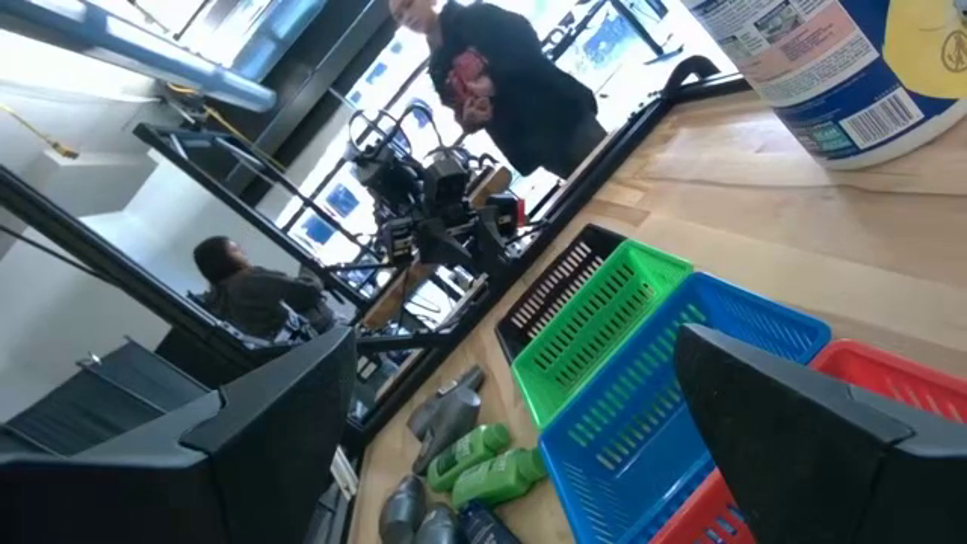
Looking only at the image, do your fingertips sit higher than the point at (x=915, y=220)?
no
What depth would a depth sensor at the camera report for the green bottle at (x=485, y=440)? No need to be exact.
about 47 centimeters
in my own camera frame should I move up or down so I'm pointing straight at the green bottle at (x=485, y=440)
down
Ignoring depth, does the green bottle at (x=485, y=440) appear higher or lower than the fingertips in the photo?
lower
